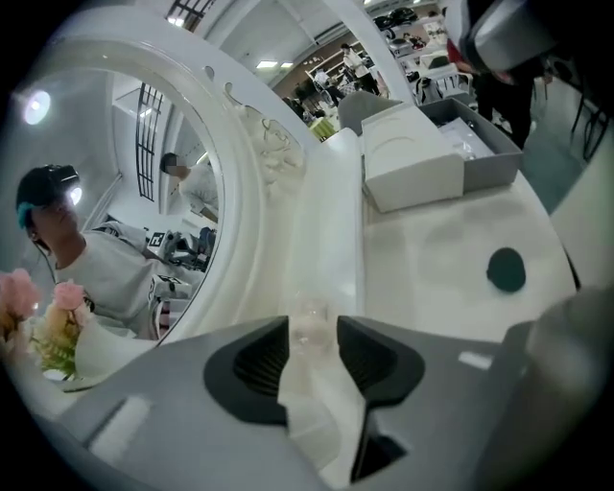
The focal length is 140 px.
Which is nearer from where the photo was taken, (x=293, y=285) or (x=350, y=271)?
(x=350, y=271)

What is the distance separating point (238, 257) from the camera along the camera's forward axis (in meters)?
0.155

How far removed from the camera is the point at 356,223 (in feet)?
0.553

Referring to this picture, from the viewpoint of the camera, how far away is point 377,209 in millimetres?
258

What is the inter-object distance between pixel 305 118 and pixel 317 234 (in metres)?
3.319

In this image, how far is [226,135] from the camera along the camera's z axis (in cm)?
17.2

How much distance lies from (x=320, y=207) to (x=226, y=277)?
0.552ft

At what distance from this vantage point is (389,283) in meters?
0.194

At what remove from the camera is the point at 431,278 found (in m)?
0.157

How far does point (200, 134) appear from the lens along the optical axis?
17.6 centimetres

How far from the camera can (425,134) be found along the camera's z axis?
0.163 meters

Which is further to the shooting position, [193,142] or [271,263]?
[193,142]

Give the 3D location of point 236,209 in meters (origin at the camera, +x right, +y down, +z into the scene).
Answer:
(-0.096, -0.046, 0.174)

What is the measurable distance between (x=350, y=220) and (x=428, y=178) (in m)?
0.132

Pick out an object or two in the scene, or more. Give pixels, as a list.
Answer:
- mirror [124,173]

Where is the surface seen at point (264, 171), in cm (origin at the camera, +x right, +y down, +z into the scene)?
(-7.9, -12.6, 22.6)

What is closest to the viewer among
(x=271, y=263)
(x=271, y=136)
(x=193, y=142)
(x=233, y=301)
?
(x=233, y=301)

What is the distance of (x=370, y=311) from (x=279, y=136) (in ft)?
1.193
